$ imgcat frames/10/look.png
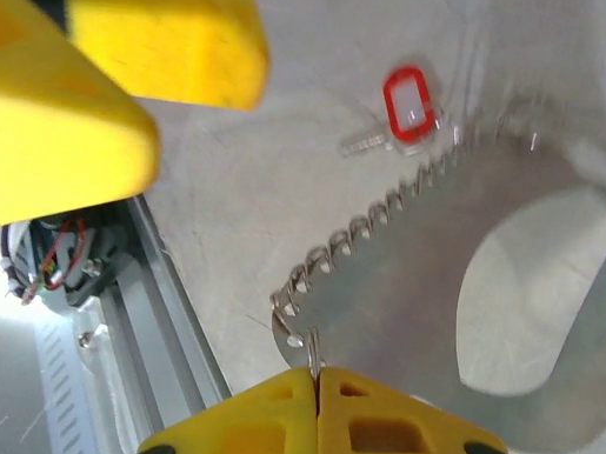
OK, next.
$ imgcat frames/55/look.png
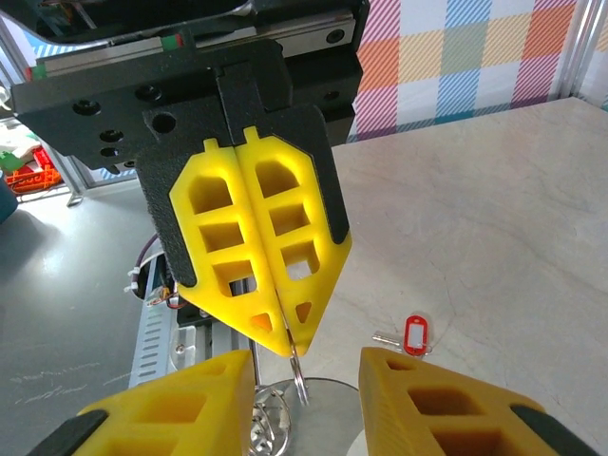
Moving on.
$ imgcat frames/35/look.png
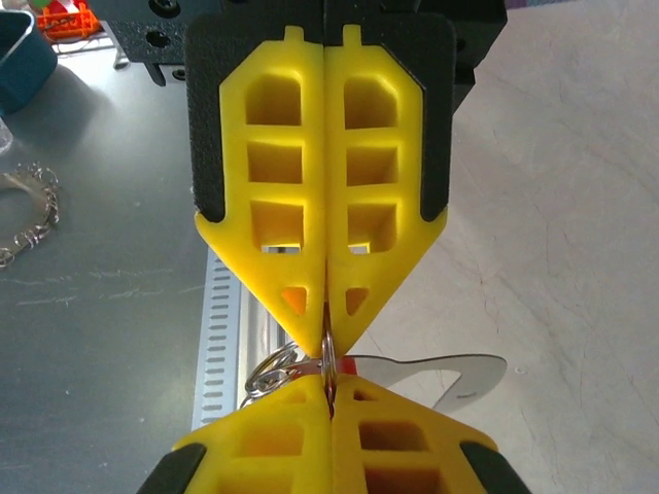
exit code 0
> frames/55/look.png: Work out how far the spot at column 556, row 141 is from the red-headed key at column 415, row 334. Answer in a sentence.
I get 19.2 inches.
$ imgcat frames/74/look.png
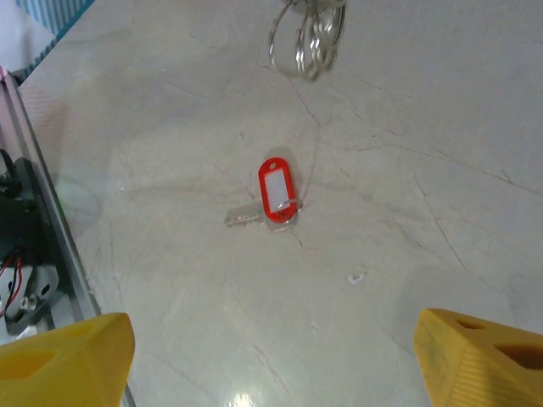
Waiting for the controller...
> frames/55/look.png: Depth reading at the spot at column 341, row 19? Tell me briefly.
Estimated at 4.5 inches.
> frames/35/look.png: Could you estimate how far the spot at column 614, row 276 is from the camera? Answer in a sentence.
The camera is 15.5 inches from the spot at column 614, row 276.
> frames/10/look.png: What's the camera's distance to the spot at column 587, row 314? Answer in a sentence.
I'd say 6.4 inches.
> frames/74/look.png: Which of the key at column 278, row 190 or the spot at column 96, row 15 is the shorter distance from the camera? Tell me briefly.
The key at column 278, row 190, I think.
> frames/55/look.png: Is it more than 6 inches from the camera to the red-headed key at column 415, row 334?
Yes.
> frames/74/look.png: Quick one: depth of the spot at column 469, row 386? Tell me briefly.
About 2.8 inches from the camera.
